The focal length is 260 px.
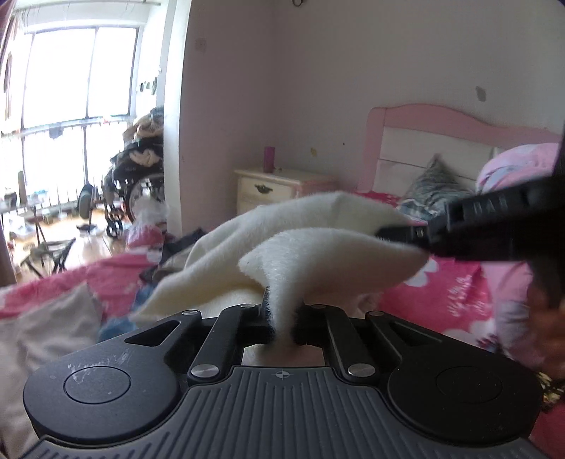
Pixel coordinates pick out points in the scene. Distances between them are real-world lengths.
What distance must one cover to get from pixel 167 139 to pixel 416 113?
1.494 metres

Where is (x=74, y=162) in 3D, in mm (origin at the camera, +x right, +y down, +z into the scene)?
(-2301, -733, 2115)

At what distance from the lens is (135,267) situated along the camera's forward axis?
1.749ft

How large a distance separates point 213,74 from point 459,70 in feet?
5.013

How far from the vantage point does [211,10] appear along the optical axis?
4.272 ft

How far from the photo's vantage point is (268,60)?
1.781 meters

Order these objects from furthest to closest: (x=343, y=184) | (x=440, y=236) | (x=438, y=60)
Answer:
(x=343, y=184) > (x=438, y=60) > (x=440, y=236)

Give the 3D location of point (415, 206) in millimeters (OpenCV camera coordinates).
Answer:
(563, -102, 1034)

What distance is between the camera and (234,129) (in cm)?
176.2

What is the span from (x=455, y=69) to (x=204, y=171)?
1.668 meters

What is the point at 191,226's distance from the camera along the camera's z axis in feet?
5.687

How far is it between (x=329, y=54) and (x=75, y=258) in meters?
2.250

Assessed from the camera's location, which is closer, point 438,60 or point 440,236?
point 440,236

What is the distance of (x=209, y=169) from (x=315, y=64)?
1030 mm

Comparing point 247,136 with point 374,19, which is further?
point 247,136

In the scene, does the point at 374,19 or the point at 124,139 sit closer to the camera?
the point at 374,19

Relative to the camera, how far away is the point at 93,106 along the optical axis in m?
2.101

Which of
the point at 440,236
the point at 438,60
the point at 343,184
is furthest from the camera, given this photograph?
the point at 343,184

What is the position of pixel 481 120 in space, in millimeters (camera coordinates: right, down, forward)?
(982, -550, 956)

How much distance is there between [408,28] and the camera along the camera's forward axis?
1.047 meters

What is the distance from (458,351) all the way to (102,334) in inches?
16.67

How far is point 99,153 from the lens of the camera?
90.39 inches

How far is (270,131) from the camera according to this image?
1914mm
